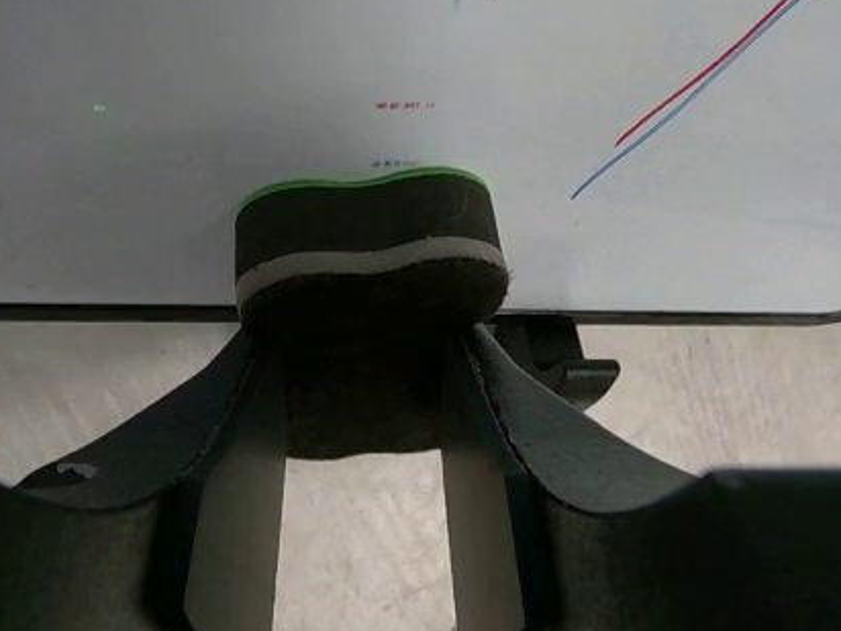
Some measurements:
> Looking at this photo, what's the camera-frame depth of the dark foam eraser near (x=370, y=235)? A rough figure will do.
11 centimetres
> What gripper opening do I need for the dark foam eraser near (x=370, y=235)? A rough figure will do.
2 centimetres
